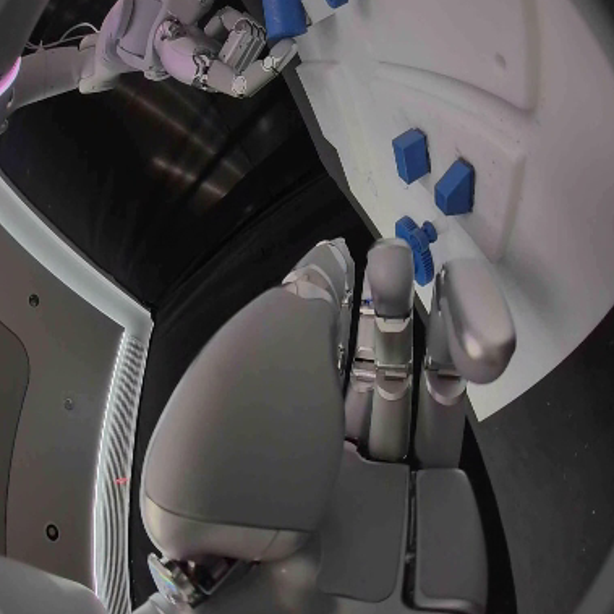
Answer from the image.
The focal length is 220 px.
### How far does the spot at (x=232, y=196) lie from the point of view of this shot?
1033 mm.

### For the spot at (x=376, y=224) and the spot at (x=260, y=229), which is farther from the camera?
The spot at (x=260, y=229).

### How far away does the spot at (x=405, y=132) sit from the point where this was shot?
112 mm.

### Compute the norm of the vector from the spot at (x=376, y=224) to the spot at (x=260, y=229).
802 mm.

